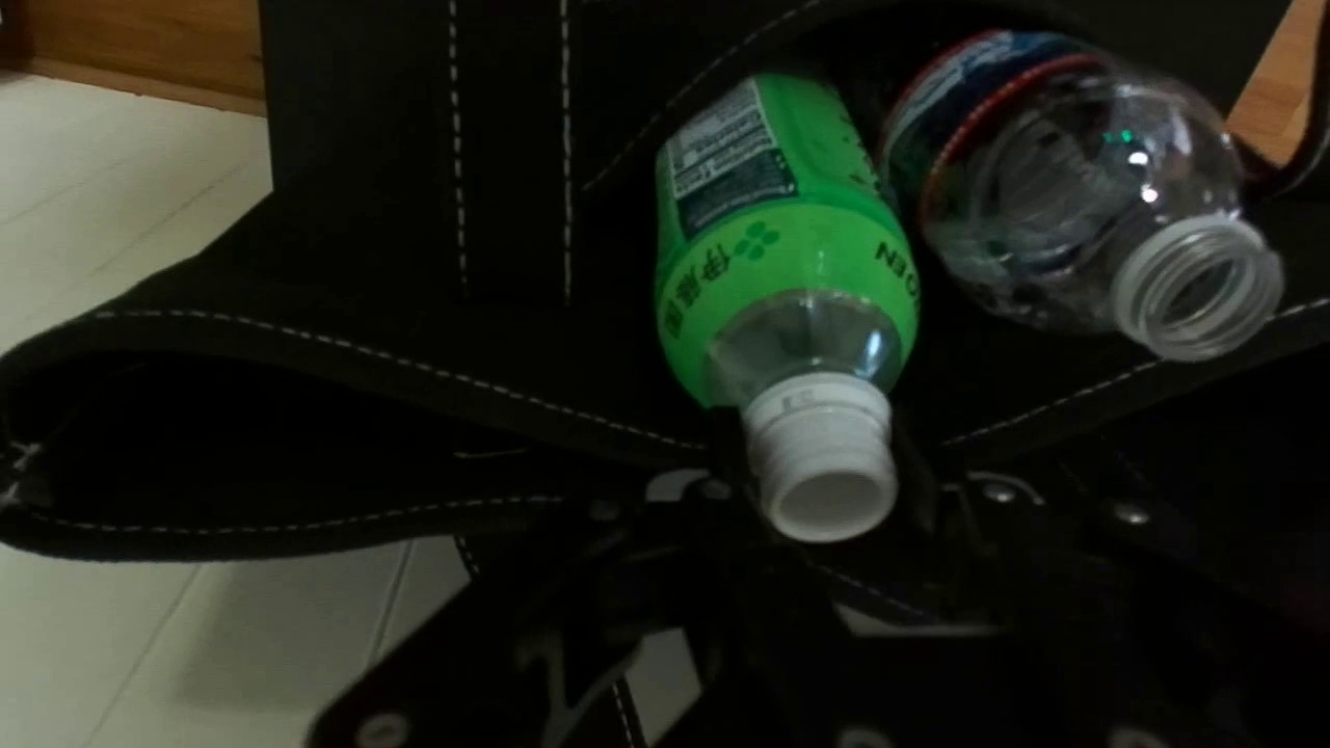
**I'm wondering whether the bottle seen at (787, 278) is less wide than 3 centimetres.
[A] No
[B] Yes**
A

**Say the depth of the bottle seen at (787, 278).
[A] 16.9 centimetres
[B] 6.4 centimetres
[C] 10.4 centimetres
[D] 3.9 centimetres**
A

